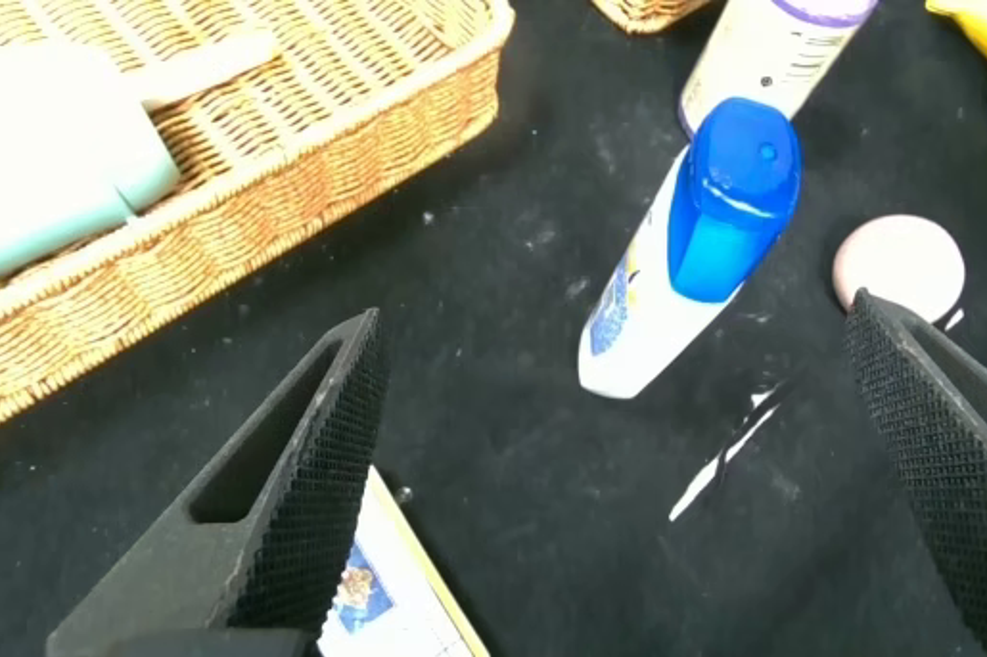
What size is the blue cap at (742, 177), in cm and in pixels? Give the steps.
Actual size ~ 6.1 cm
Edge pixels: (688, 295), (774, 109)
Size in the image = sqrt((774 - 688)**2 + (295 - 109)**2) = 205 px
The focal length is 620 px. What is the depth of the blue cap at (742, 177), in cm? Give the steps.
Distance = focal length * actual size / size in the image = 620 * 6.1 / 205 = 18.4 cm
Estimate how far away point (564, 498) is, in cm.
29.5
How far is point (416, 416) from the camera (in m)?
0.295
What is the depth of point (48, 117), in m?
0.243
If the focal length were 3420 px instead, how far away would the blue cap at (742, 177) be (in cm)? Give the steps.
Distance = focal length * actual size / size in the image = 3420 * 6.1 / 205 = 101.8 cm
